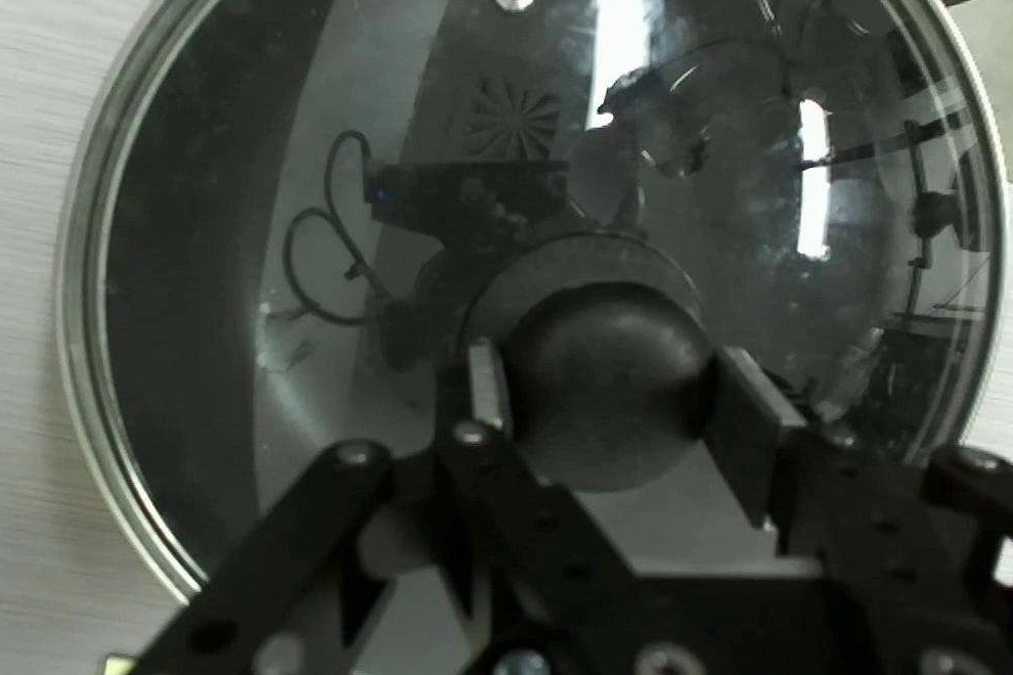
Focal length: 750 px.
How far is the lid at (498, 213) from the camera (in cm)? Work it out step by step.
Actual size ≈ 26.3 cm
Opposite edges: (61, 294), (992, 123)
Size in pixels = sqrt((992 - 61)^2 + (294 - 123)^2) = 947 px
Depth = focal length * actual size / size in pixels = 750 * 26.3 / 947 = 20.8 cm
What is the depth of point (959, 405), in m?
0.224
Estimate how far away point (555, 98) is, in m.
0.210
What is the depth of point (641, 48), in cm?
20.8
